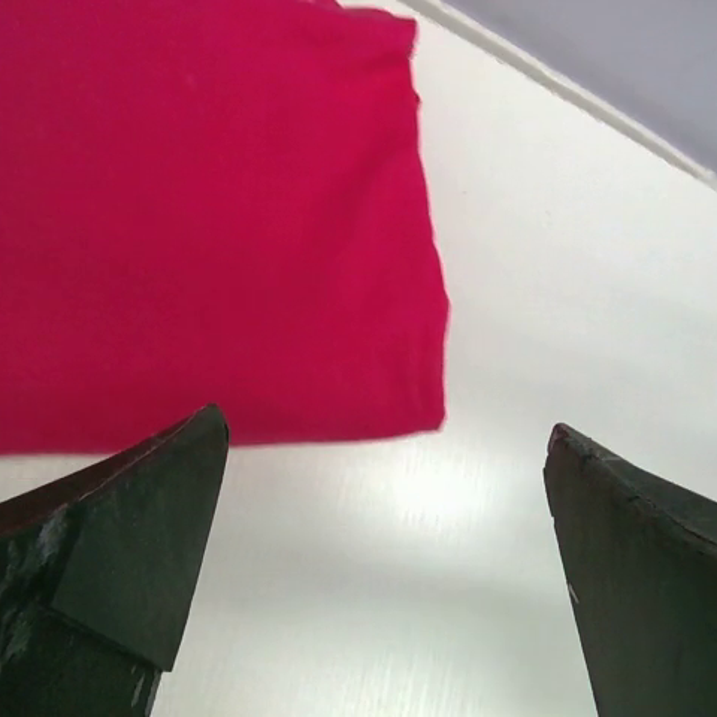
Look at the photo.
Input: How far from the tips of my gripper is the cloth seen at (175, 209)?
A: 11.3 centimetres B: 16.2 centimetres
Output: B
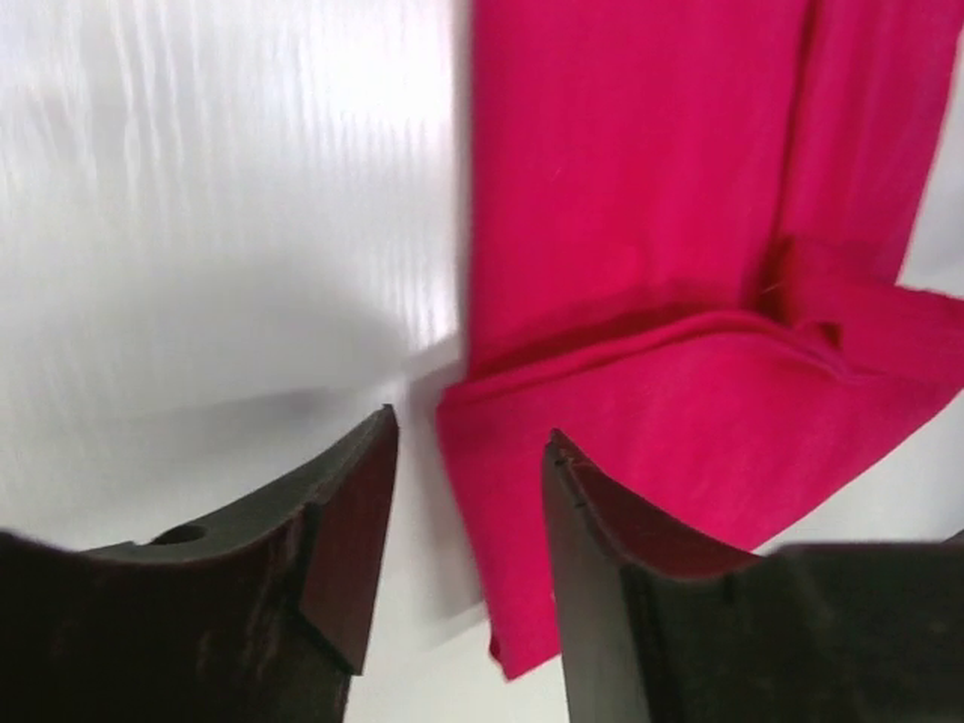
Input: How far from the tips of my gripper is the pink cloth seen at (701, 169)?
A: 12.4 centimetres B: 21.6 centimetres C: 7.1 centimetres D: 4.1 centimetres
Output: A
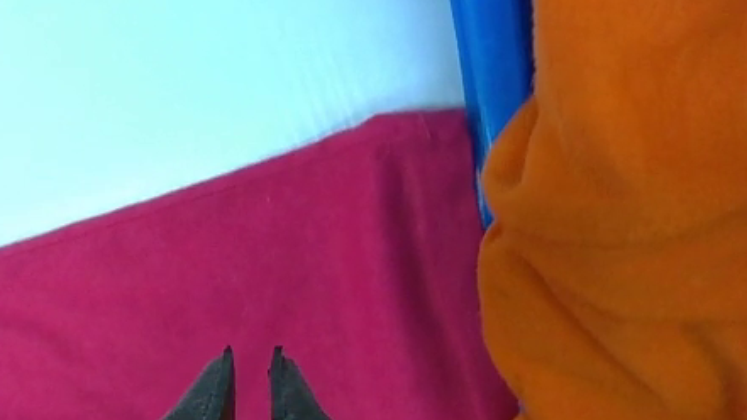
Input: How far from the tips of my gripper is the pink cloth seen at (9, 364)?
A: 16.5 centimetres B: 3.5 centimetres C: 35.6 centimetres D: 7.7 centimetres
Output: A
